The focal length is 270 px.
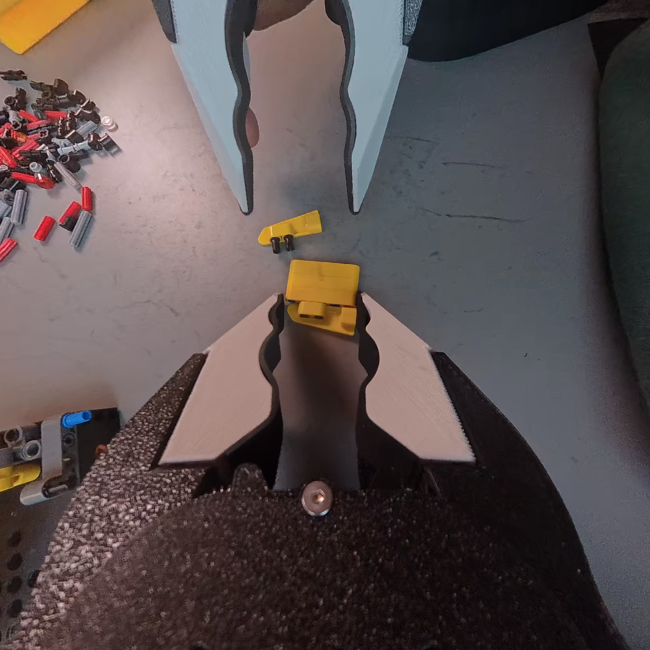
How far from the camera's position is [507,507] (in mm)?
54

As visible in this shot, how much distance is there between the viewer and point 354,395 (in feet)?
0.473

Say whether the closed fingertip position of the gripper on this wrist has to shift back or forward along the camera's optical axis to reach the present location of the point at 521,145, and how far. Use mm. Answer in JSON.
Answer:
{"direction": "forward", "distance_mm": 21}

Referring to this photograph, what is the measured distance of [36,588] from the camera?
0.094 m

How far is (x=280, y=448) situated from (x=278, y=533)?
0.293ft

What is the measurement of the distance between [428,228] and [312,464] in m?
0.148

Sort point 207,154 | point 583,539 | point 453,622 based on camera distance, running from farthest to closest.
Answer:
point 207,154, point 583,539, point 453,622

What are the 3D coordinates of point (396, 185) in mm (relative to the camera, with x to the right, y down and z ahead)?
(45, -88, 171)

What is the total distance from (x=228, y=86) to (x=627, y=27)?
0.283 metres

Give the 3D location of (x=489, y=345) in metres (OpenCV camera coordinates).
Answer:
(0.089, 0.011, 0.147)

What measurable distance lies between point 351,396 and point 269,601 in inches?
4.18

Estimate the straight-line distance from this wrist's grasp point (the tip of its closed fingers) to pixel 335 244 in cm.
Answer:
3.6

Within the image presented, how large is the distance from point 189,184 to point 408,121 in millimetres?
149

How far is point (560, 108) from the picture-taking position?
17.8cm

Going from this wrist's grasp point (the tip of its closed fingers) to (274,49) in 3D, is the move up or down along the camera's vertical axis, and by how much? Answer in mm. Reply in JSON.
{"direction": "up", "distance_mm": 186}

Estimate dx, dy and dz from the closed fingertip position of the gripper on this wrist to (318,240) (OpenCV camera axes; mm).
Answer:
(-4, -37, 12)

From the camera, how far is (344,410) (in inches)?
5.61

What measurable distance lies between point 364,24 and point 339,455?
0.586 feet

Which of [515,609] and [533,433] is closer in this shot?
[515,609]

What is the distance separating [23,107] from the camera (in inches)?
7.56

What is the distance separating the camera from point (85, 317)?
0.159 m

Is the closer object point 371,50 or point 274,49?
point 371,50

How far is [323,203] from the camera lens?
0.170 meters

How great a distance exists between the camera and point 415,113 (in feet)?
0.597

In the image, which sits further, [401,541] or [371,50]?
[371,50]

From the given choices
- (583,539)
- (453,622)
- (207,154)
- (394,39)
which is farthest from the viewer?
(207,154)

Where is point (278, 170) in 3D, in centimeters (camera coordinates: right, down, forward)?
(-3.0, -10.0, 17.6)
